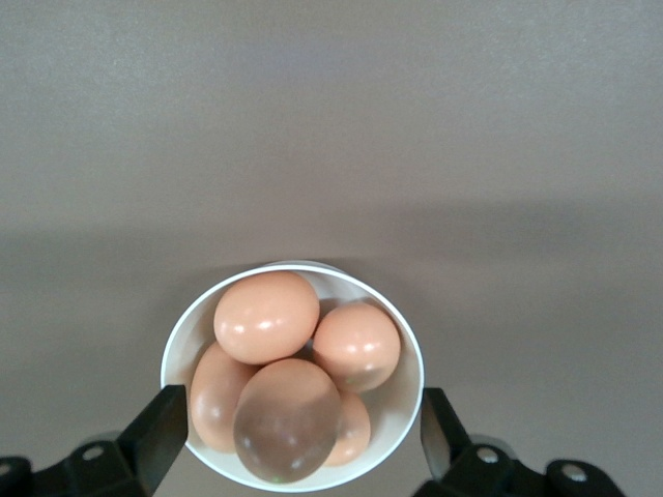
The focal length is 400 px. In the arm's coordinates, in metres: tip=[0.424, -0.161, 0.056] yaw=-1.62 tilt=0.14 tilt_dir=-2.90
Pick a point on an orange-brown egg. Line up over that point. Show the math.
Orange-brown egg: pixel (222, 377)
Where the gripper would land: (307, 395)
Offset right in the picture ≈ -0.039 m
Offset up in the picture ≈ -0.001 m
Picture right, in the arm's axes = (cos(yaw), sin(yaw)) = (cos(-1.62), sin(-1.62)) = (-0.049, -0.999)
Picture up, in the arm's axes = (-sin(yaw), cos(yaw)) = (0.999, -0.049)
Move = offset right × picture right + offset up × picture up = -0.039 × (-0.049, -0.999) + (-0.001) × (0.999, -0.049) = (0.001, 0.039) m
Goal = tip + move = (0.424, -0.161) + (0.001, 0.039) = (0.425, -0.122) m
Distance to move = √(0.001² + 0.039²) = 0.039 m
Lined up to begin with (within 0.02 m)? 0.039 ≥ 0.02, so no
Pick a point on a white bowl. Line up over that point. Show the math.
White bowl: pixel (392, 404)
Where the gripper would land: (307, 395)
Offset right in the picture ≈ 0.039 m
Offset up in the picture ≈ -0.023 m
Picture right, in the arm's axes = (cos(yaw), sin(yaw)) = (cos(-1.62), sin(-1.62)) = (-0.049, -0.999)
Picture up, in the arm's axes = (-sin(yaw), cos(yaw)) = (0.999, -0.049)
Move = offset right × picture right + offset up × picture up = 0.039 × (-0.049, -0.999) + (-0.023) × (0.999, -0.049) = (-0.025, -0.038) m
Goal = tip + move = (0.424, -0.161) + (-0.025, -0.038) = (0.399, -0.199) m
Distance to move = √((-0.025)² + (-0.038)²) = 0.045 m
Lined up to begin with (within 0.02 m)? 0.045 ≥ 0.02, so no
